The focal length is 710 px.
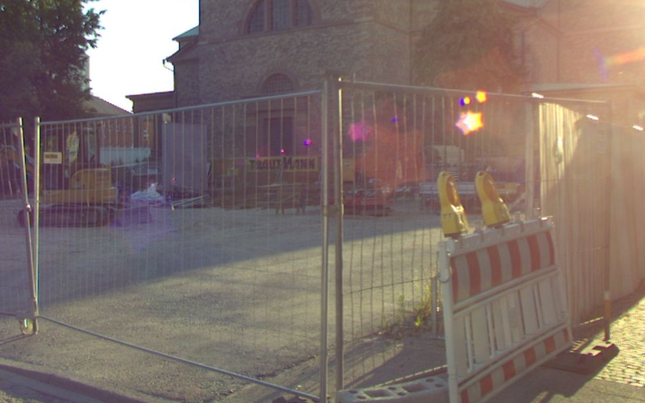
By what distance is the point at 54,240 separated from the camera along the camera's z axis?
1401 cm

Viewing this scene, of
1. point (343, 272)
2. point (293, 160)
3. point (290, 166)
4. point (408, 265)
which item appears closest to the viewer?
point (343, 272)

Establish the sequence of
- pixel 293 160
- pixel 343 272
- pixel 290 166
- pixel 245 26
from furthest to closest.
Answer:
pixel 245 26 > pixel 293 160 > pixel 290 166 > pixel 343 272

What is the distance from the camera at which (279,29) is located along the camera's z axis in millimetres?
55480

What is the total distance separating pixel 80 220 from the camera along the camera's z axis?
17.4 meters

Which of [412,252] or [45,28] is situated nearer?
[412,252]

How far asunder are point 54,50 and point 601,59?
1718 inches

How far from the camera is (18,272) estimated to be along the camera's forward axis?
9.27 meters

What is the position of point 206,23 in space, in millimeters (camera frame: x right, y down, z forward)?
(-9716, -14526, 58362)

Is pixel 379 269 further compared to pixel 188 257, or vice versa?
pixel 188 257

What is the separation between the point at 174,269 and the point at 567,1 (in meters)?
56.9

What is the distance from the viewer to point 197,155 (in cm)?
3296

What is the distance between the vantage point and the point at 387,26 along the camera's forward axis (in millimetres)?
53225

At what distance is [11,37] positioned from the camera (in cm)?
4828

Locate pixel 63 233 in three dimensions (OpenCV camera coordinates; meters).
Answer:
(-5.90, 0.75, 15.58)

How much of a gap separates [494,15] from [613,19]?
2310cm

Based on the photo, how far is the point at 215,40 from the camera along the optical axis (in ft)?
190

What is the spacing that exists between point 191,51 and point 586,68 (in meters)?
33.9

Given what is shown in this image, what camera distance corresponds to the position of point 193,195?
93.0 ft

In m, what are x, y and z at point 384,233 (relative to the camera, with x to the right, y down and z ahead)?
(1.26, 0.65, 15.72)

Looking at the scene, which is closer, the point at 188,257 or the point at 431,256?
the point at 188,257

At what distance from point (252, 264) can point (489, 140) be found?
31246 millimetres

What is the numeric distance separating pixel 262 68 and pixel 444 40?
19768mm
